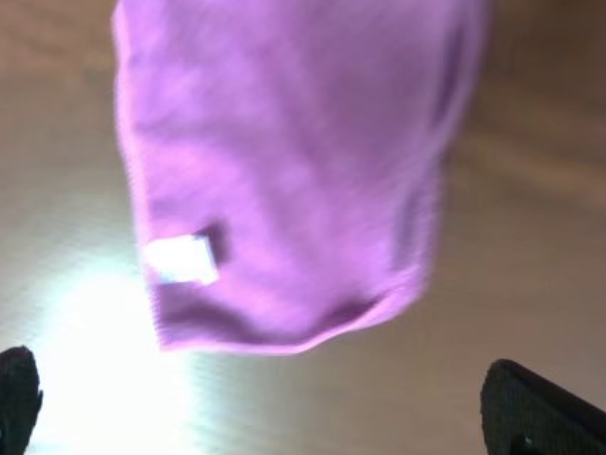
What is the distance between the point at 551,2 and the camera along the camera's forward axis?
22.4 centimetres

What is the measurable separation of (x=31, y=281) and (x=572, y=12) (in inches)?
11.56

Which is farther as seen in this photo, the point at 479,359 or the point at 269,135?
the point at 479,359

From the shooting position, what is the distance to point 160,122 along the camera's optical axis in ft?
0.71

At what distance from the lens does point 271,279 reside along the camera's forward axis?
0.746 feet

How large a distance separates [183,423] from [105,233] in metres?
0.11

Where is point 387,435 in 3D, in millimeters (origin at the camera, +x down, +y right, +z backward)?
(108, 43, -243)

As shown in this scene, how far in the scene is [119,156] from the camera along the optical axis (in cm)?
21.9

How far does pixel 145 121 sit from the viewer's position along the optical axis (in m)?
0.21

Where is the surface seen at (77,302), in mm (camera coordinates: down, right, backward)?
(39, -116, -225)

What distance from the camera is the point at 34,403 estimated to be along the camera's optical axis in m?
0.09

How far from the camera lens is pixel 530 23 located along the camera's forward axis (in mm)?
224

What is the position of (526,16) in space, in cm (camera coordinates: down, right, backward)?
(-9.9, 10.4, -22.4)

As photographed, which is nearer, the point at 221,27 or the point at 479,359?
the point at 221,27

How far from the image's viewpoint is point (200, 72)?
21.4 centimetres

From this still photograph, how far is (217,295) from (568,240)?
17.4cm

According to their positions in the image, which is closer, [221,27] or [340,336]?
[221,27]

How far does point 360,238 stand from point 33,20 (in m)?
0.19

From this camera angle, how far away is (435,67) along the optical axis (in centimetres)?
22.1

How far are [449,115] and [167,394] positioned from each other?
0.650 feet

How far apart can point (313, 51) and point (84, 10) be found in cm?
11.2
